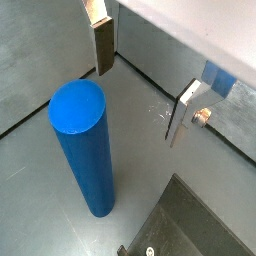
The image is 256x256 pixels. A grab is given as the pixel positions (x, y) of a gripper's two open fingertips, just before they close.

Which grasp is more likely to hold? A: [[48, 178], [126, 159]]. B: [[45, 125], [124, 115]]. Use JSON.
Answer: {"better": "B", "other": "slips"}

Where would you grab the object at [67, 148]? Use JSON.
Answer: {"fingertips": [[47, 153], [119, 121]]}

